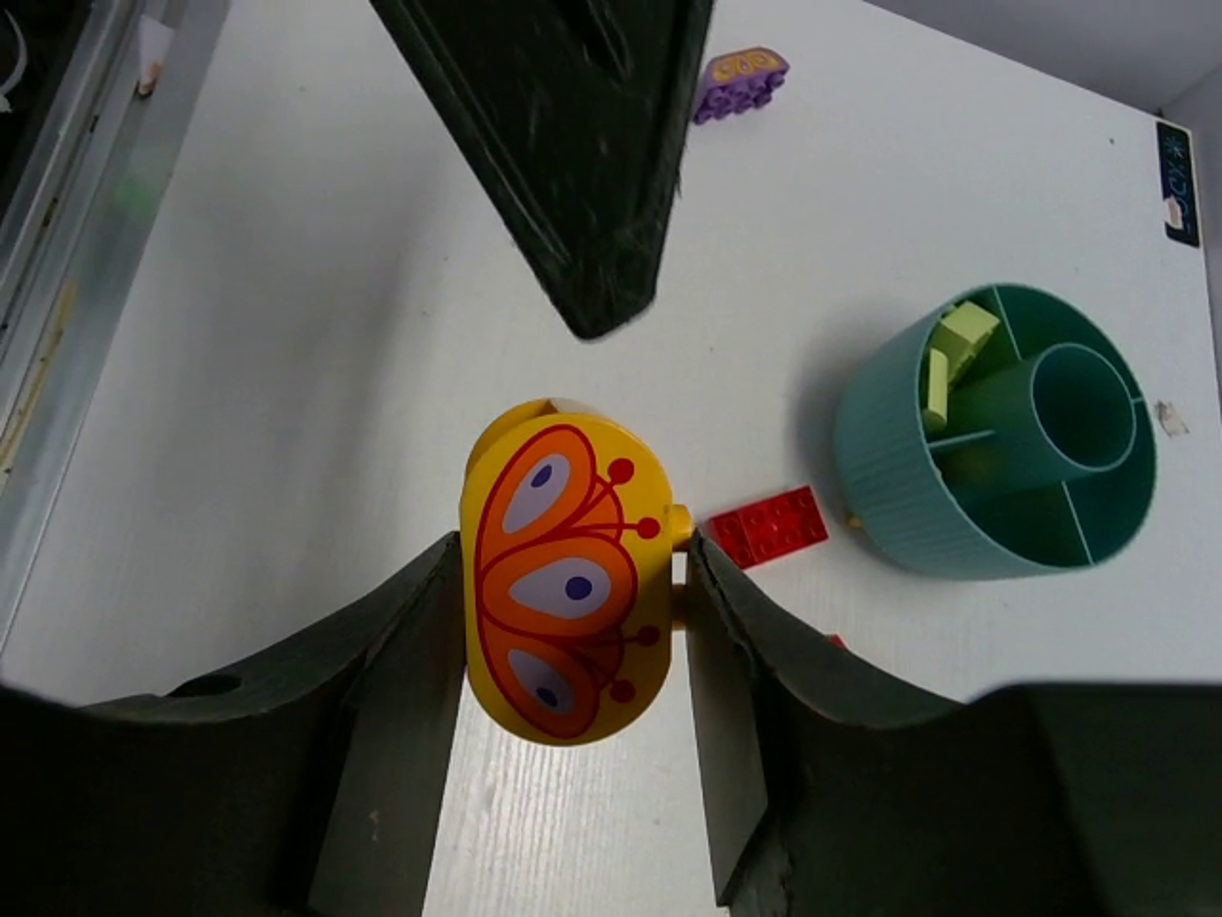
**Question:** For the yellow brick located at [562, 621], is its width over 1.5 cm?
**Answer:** Yes.

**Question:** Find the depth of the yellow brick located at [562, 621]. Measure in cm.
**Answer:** Approximately 13.7 cm.

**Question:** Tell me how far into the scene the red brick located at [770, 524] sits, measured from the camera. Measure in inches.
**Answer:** The red brick located at [770, 524] sits about 15.6 in away.

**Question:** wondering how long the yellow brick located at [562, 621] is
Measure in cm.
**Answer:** I'd put the yellow brick located at [562, 621] at 6.2 cm.

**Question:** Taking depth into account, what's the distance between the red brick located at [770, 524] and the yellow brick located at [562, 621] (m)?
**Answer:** That's roughly 0.276 m.

